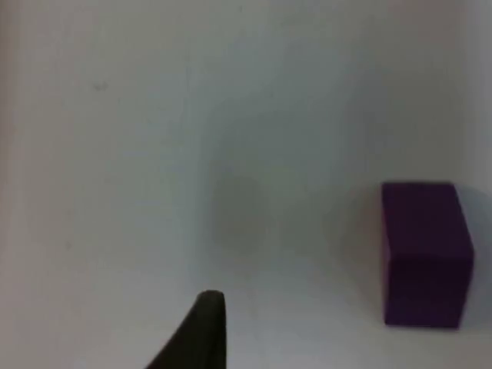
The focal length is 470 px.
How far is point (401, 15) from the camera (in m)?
0.218
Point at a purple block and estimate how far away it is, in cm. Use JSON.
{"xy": [427, 249], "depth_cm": 16.7}
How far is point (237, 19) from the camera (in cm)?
23.1
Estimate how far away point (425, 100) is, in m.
0.210
